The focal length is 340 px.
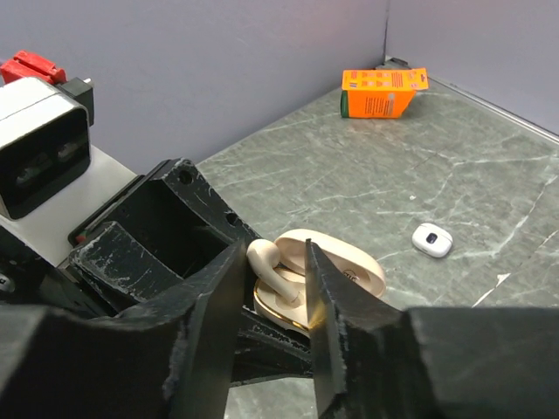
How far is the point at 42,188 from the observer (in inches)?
5.38

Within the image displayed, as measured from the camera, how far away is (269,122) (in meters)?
0.781

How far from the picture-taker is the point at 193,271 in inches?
7.31

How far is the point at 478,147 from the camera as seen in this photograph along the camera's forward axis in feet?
2.060

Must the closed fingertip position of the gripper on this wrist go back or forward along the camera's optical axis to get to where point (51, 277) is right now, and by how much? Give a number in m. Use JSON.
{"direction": "forward", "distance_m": 0.060}

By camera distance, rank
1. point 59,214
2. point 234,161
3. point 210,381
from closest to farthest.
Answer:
point 210,381
point 59,214
point 234,161

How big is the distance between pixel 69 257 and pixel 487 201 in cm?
58.9

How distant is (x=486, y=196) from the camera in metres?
0.559

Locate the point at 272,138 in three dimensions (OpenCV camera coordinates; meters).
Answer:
(-0.029, -0.143, 0.711)

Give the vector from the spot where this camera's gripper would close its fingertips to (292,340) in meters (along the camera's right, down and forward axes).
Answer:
(0.008, 0.040, 0.001)

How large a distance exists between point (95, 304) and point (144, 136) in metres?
0.525

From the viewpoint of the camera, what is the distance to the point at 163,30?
53.0cm

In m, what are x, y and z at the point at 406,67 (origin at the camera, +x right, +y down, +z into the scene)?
(0.295, -0.342, 0.834)

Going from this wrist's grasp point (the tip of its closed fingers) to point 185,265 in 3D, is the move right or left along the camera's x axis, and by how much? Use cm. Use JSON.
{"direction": "left", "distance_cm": 4.8}

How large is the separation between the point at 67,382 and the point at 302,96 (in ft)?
2.639

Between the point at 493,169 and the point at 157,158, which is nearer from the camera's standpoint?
the point at 493,169

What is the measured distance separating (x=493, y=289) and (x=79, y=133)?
512 millimetres

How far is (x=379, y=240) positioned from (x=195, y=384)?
481mm

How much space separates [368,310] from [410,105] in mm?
733

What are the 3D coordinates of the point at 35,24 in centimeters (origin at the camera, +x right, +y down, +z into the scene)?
(-32.2, -23.5, 43.8)

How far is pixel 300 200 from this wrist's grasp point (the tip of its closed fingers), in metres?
0.455

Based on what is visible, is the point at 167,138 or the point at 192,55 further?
the point at 167,138

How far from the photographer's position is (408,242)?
0.525 meters

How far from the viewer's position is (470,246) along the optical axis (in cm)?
50.8

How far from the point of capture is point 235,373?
173 mm

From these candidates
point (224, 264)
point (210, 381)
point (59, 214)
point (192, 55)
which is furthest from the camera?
point (192, 55)
